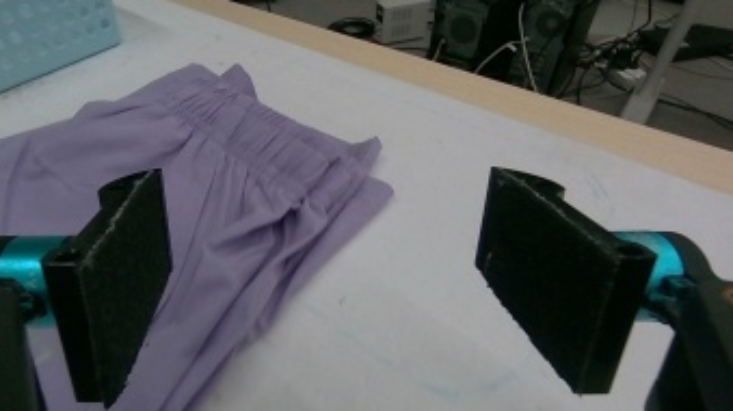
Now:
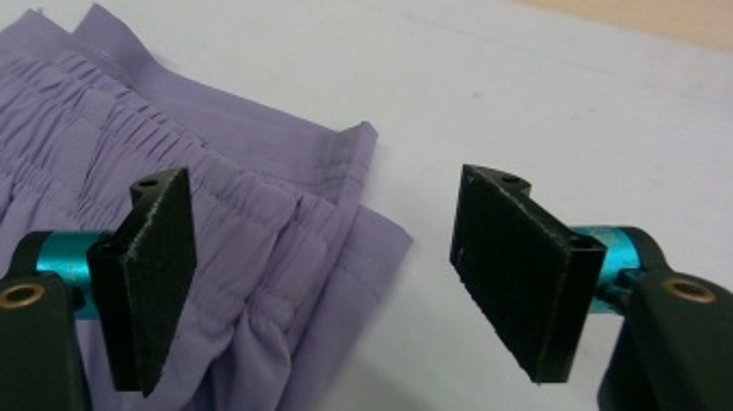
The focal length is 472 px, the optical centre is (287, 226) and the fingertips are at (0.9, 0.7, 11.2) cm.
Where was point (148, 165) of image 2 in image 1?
[268, 128]
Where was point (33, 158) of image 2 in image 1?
[206, 120]
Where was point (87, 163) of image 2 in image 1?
[236, 124]
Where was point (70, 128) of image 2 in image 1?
[229, 108]
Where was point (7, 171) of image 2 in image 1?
[191, 124]
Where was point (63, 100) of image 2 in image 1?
[226, 96]
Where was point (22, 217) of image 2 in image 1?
[195, 145]
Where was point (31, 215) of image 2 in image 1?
[200, 145]
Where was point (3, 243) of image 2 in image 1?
[183, 156]
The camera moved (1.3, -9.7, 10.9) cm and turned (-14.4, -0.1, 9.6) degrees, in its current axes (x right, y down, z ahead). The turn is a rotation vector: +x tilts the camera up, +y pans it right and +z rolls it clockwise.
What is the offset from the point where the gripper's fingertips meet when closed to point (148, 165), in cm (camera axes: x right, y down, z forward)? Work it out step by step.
Same point in image 1: (268, 128)
Lens distortion: small
With the camera's turn undone = (268, 128) rotated by (14.4, 0.1, -9.6) degrees = (239, 0)
Disparity in y = 0 - 165 = -165 px
Pixels from centre = 0 - 226 = -226 px
Depth = (focal length * move down - pixels from centre * move ahead) / disparity = (472 * (-9.7) - (-226) * 10.9) / (-165) = (-4578.4 - (-2463.4)) / (-165) = -2115 / (-165) = 12.8 cm
Right of the camera = (x - centre x) * depth / focal length = (148 - 287) * 12.8 / 472 = -3.8 cm
Down from the camera = (y - centre y) * depth / focal length = (165 - 226) * 12.8 / 472 = -1.7 cm
From the fingertips = (right, down, depth) - fingertips = (-3.8, -1.7, 12.8) - (0.9, 0.7, 11.2) = (-4.7, -2.4, 1.6) cm
Between the fingers? no
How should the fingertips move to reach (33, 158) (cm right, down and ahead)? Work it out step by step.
Same point in image 1: (206, 120)
Lens distortion: small
With the camera's turn undone = (206, 120) rotated by (14.4, 0.1, -9.6) degrees = (171, 3)
Disparity in y = 3 - 158 = -155 px
Pixels from centre = 3 - 226 = -223 px
Depth = (focal length * move down - pixels from centre * move ahead) / disparity = (472 * (-9.7) - (-223) * 10.9) / (-155) = (-4578.4 - (-2430.7)) / (-155) = -2147.7 / (-155) = 13.9 cm
Right of the camera = (x - centre x) * depth / focal length = (33 - 287) * 13.9 / 472 = -7.5 cm
Down from the camera = (y - centre y) * depth / focal length = (158 - 226) * 13.9 / 472 = -2.0 cm
From the fingertips = (right, down, depth) - fingertips = (-7.5, -2.0, 13.9) - (0.9, 0.7, 11.2) = (-8.4, -2.7, 2.7) cm
Between the fingers? no
